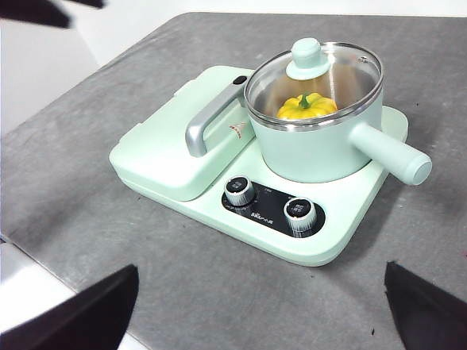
What is the remaining forward travel for the fingers to reach the lid near (343, 71) in mm? Use a full sentence. -> The forward offset of the lid near (343, 71) from the gripper's fingertips along the approach axis is 344mm.
What left-right and up-down translation of the end effector aligns it with the lid near (343, 71), leaving depth alone in mm? Use a full sentence. -> The lateral and vertical move bringing the gripper in line with the lid near (343, 71) is 98mm to the right and 48mm up.
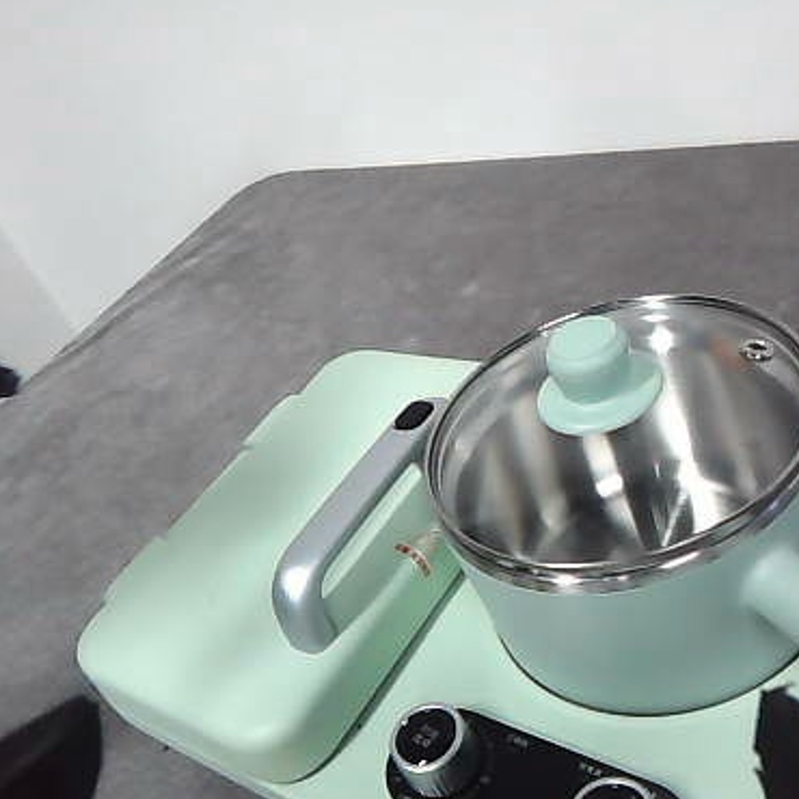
What is the remaining forward travel for the fingers to reach the pot near (653, 571) in mm? Use a full sentence. -> The forward offset of the pot near (653, 571) from the gripper's fingertips along the approach axis is 196mm.
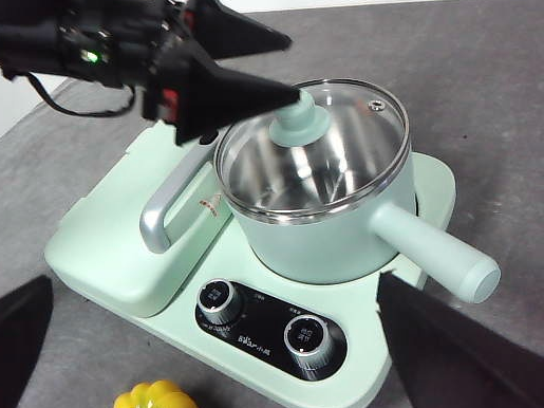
What is the remaining forward travel for the fingers to reach the pot near (343, 214) in mm? Use a full sentence. -> The forward offset of the pot near (343, 214) from the gripper's fingertips along the approach axis is 197mm.
